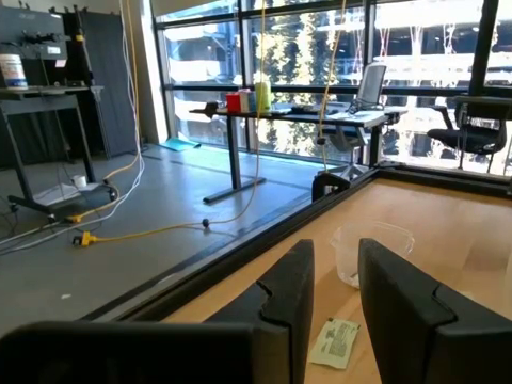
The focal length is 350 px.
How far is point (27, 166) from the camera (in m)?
3.541
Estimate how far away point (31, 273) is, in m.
1.913
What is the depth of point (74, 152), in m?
3.708
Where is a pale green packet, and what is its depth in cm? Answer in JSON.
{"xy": [331, 352], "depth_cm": 31.3}
